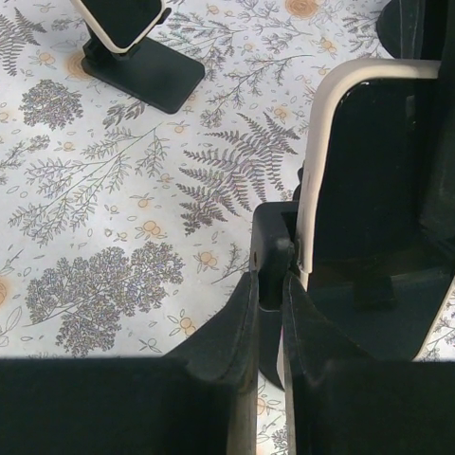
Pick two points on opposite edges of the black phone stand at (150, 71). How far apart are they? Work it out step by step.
Real size ≈ 11.5 cm
Endpoints: (87, 42), (191, 91)
Apparent size = sqrt((191 - 87)^2 + (91 - 42)^2) = 115 px
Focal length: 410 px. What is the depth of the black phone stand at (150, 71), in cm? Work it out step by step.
Depth = focal length * real size / apparent size = 410 * 11.5 / 115 = 41.0 cm
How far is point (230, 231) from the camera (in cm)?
38.4
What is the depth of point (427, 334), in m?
0.194
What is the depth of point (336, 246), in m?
0.146
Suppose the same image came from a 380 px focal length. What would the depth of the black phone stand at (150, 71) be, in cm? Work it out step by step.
Depth = focal length * real size / apparent size = 380 * 11.5 / 115 = 38.0 cm
